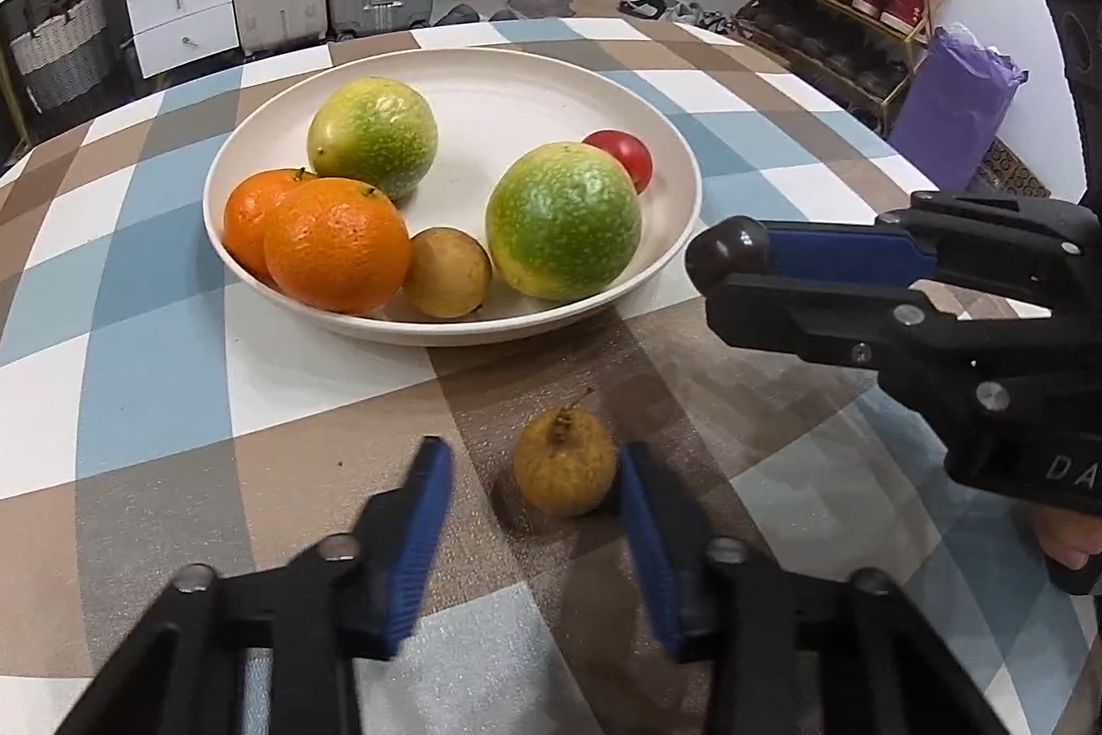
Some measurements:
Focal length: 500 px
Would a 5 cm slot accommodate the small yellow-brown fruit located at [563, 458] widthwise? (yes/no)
yes
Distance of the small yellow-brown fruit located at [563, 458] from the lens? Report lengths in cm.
About 11.0 cm.
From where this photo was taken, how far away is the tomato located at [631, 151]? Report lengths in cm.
Approximately 18.3 cm.
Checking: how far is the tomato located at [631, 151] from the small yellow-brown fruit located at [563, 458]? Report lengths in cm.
About 12.5 cm.
